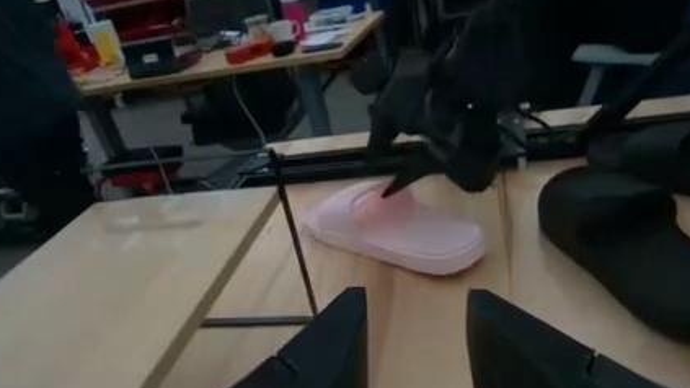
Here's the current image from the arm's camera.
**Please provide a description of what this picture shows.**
The picture shows a robot's wrist-camera view of a pink slide sandal on a light wooden surface, with dark footwear to the right, a black robotic gripper above the sandal, and a cluttered desk in the background.

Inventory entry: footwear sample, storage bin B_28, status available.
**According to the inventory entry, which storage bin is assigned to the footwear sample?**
The footwear sample is assigned to storage bin B_28.

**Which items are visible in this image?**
Visible items include a pink slide sandal, dark footwear, black gripper parts, a light wooden panel, and a desk holding a mug and other objects.

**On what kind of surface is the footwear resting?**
The footwear is resting on a light-coloured wooden surface.

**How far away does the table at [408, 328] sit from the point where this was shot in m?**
0.48 m

